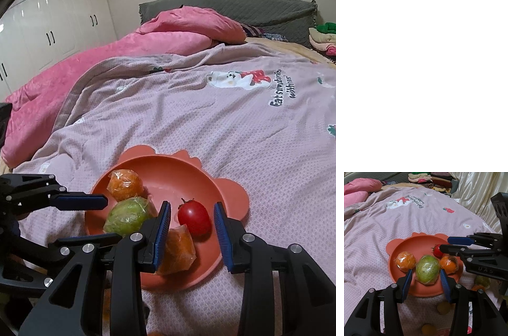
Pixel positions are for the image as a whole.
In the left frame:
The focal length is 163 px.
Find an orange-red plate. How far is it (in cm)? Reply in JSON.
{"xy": [167, 170], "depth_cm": 17.7}
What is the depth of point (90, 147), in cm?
21.8
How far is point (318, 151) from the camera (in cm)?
16.7
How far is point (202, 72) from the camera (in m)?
0.330
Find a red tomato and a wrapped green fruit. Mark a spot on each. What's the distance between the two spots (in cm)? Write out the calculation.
Red tomato: pixel (195, 217), depth: about 13.4 cm
Wrapped green fruit: pixel (127, 216), depth: about 12.8 cm
Difference across the image: about 5.8 cm
Depth difference = 13.4 - 12.8 = 0.6 cm
Straight-line distance = sqrt(difference across the image^2 + depth difference^2) = sqrt(5.8^2 + 0.6^2) = 5.8 cm
